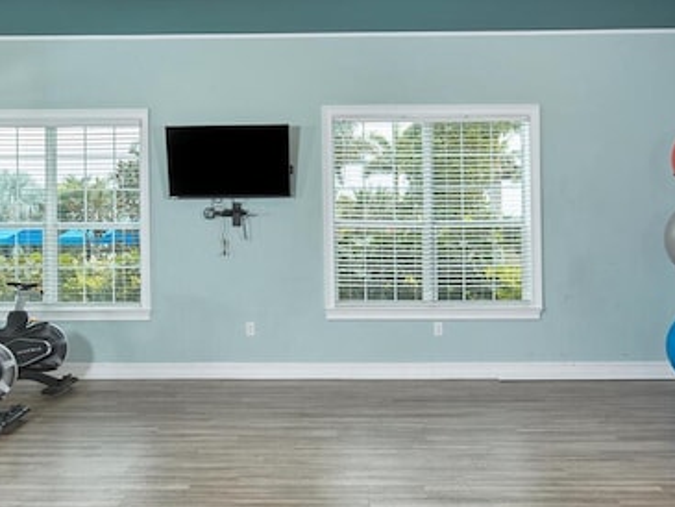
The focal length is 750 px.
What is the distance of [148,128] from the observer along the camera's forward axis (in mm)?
6636

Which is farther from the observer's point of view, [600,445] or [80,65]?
[80,65]

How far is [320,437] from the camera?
4.63m

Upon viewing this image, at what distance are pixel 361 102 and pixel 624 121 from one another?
2307 millimetres

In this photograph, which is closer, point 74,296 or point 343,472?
point 343,472

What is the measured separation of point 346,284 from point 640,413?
2576 millimetres

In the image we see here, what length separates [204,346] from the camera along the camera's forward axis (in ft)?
21.7

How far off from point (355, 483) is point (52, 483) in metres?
1.52

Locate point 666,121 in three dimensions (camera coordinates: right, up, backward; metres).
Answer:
(2.86, 1.14, -6.96)

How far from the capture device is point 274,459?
4111mm

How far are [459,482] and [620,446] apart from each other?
1.28 metres

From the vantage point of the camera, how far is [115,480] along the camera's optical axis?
3665mm

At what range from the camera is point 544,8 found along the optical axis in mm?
6929

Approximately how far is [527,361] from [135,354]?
3500 mm

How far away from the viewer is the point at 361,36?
6.80 meters

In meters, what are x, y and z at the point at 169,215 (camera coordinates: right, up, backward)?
(-1.51, 0.34, -6.64)

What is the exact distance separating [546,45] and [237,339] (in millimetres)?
3766

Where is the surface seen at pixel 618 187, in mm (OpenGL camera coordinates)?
(2446, 564, -6907)

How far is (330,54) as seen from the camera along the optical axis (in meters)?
6.77

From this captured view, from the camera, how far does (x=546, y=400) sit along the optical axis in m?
5.88
